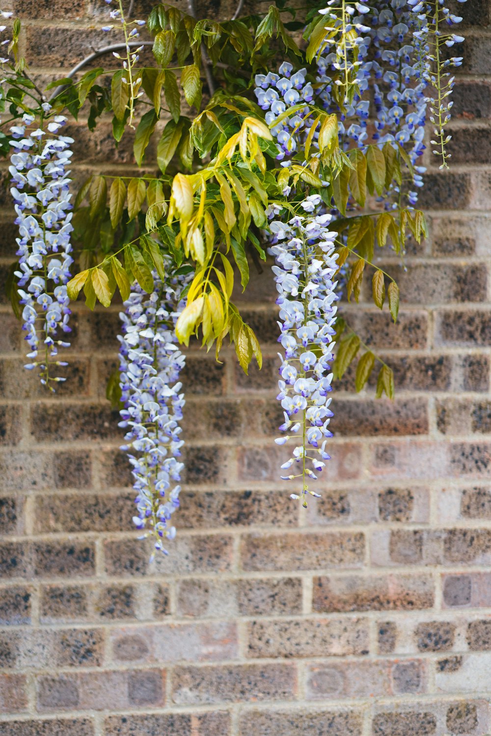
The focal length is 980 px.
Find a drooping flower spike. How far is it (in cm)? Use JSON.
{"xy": [154, 402], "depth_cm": 150.4}
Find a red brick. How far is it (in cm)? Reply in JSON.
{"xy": [302, 551], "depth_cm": 170.9}
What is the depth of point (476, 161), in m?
1.702
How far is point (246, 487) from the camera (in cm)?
169.9
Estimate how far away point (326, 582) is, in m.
1.713
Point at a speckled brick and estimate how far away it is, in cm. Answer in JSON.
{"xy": [232, 683], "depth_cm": 170.1}
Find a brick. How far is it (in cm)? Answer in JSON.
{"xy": [175, 642], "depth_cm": 169.6}
